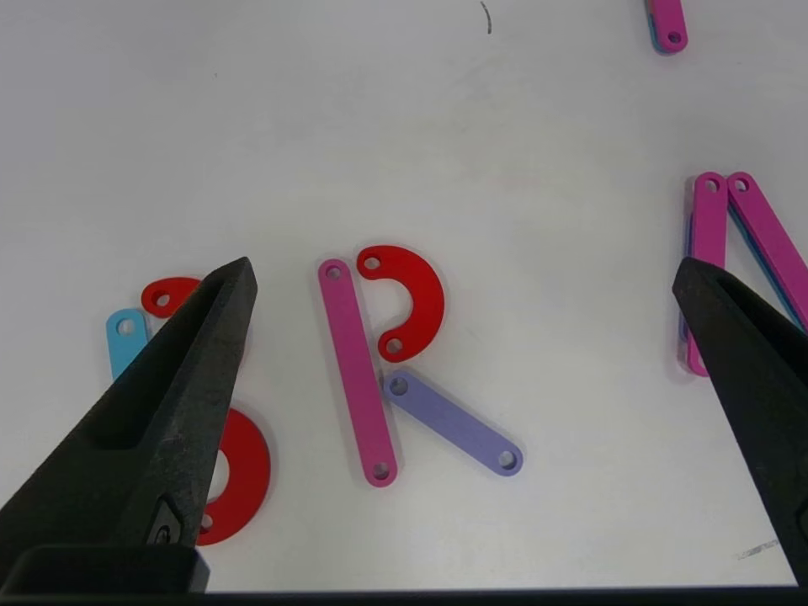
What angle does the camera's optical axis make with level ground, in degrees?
~75 deg

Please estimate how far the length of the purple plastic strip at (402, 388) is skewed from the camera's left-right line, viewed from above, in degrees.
~34 deg

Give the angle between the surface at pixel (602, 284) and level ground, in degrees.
~0 deg

